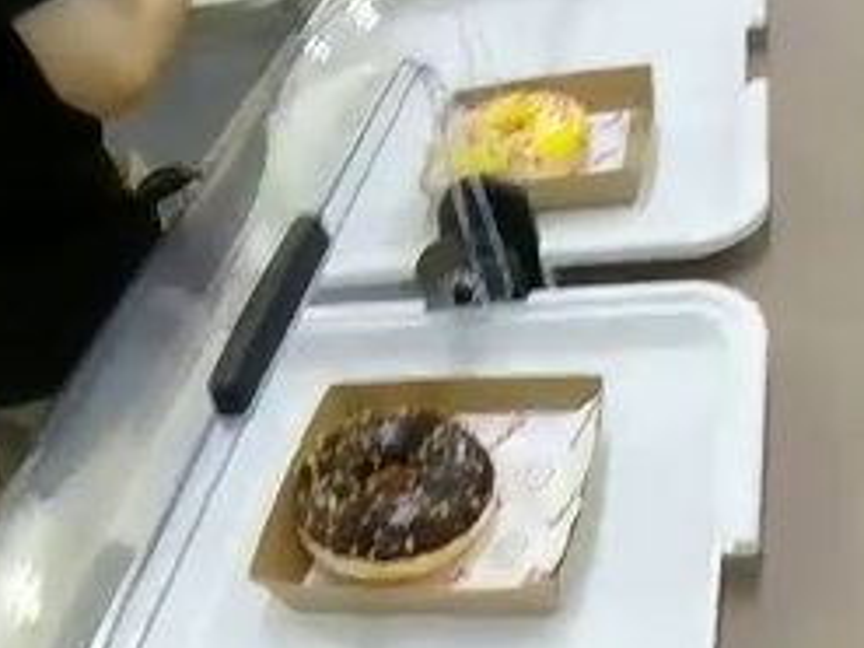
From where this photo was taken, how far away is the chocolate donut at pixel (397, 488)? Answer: 0.565 meters
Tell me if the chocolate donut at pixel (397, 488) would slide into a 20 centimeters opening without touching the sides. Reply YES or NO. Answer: YES
